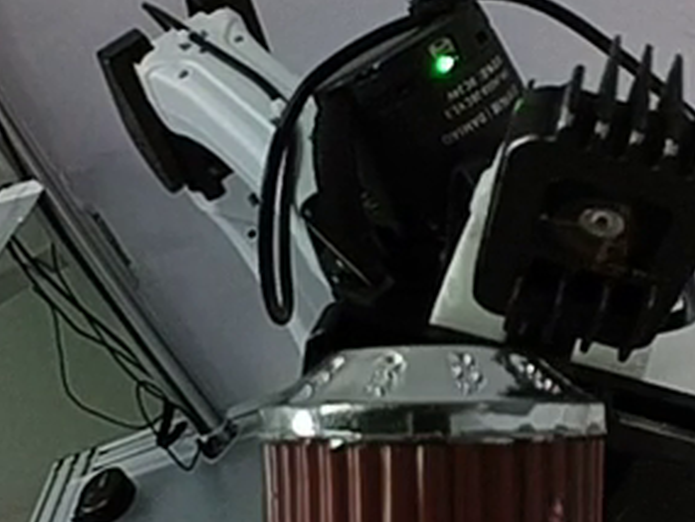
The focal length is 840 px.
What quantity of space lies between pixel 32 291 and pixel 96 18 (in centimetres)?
32.9

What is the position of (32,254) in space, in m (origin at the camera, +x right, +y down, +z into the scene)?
(-0.333, -0.011, 0.852)

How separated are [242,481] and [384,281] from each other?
0.609 m

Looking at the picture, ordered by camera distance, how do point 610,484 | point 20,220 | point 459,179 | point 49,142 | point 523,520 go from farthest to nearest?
point 49,142
point 20,220
point 459,179
point 610,484
point 523,520

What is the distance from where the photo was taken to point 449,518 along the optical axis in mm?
75

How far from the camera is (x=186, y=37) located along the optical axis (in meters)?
0.441

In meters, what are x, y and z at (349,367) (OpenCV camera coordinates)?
(0.000, 0.011, 0.084)

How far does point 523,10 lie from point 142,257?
17.29 inches

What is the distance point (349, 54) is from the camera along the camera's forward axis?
0.242 m

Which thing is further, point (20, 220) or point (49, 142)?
point (49, 142)

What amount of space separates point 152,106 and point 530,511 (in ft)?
1.365

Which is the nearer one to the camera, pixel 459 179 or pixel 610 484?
pixel 610 484

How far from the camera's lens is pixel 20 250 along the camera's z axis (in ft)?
2.789

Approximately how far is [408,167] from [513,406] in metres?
0.164

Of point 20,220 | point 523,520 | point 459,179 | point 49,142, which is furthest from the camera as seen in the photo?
point 49,142

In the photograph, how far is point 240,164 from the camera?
1.285 feet

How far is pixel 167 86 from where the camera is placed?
16.85 inches

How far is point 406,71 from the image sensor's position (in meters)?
0.227

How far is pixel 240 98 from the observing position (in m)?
0.395

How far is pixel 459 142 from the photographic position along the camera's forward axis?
0.757ft

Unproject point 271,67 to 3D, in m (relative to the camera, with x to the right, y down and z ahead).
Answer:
(-0.039, -0.097, 0.415)

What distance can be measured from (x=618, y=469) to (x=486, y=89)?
11.7cm
